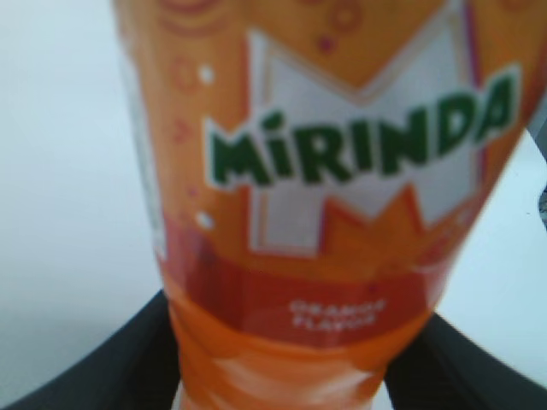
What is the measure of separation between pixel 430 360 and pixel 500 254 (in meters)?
0.17

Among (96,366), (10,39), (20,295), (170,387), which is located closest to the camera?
(96,366)

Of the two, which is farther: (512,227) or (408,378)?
(512,227)

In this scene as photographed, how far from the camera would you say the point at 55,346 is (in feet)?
0.55

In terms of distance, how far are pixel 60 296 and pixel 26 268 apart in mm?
24

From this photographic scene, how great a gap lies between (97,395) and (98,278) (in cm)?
13.5

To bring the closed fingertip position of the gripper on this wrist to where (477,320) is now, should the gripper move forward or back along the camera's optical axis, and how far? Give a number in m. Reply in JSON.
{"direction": "forward", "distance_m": 0.077}

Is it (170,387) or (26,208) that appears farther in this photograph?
(26,208)

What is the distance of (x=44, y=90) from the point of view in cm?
31.1

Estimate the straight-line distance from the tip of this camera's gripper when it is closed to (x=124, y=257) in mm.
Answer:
114

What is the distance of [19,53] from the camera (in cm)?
35.2

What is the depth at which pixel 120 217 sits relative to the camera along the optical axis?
0.738 ft

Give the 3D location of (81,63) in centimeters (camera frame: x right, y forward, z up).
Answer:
(-15.7, 34.6, 10.4)

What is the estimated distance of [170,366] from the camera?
0.10 meters

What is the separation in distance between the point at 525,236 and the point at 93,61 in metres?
0.34

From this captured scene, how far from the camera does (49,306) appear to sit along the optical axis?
0.18 meters

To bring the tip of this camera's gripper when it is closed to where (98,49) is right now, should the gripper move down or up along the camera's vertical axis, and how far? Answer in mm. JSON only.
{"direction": "up", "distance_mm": 158}

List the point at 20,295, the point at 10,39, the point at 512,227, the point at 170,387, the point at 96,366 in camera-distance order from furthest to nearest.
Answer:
the point at 10,39 > the point at 512,227 > the point at 20,295 > the point at 170,387 > the point at 96,366

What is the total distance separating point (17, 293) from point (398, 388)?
0.536 feet

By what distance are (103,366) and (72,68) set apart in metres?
0.32

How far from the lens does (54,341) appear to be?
170 millimetres

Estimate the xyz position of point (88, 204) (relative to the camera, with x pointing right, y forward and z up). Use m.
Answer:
(-0.100, 0.229, -0.007)

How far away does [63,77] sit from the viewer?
0.33 m

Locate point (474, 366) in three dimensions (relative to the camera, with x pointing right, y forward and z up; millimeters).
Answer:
(37, 78, -32)

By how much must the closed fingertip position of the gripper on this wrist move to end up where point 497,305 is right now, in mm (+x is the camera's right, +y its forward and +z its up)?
(106, 85, -20)

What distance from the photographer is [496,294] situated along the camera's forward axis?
21.0cm

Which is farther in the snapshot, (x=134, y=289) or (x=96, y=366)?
(x=134, y=289)
